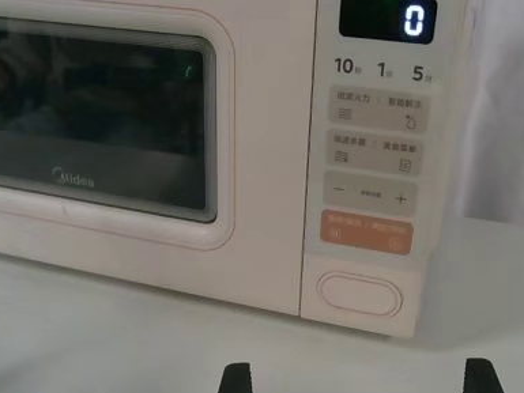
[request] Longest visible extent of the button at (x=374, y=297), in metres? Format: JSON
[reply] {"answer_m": 0.056}
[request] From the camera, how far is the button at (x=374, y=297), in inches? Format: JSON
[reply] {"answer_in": 14.0}
